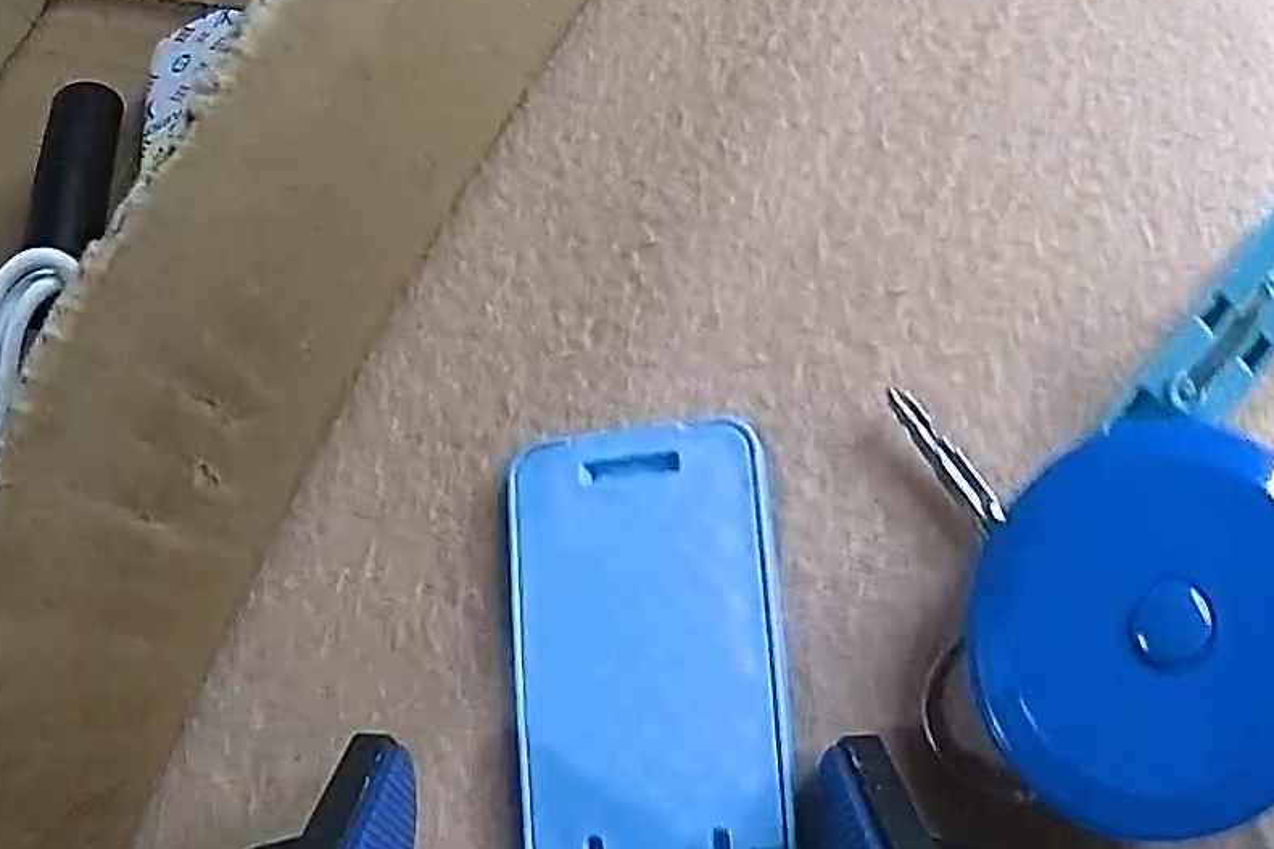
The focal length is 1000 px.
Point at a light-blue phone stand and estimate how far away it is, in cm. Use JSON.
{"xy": [653, 675], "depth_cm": 12.9}
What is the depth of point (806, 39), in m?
0.15
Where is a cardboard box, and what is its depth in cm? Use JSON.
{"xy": [351, 63], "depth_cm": 11.1}
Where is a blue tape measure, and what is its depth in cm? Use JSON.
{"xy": [1157, 627], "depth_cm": 9.9}
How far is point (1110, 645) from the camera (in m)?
0.10
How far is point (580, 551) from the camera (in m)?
0.14
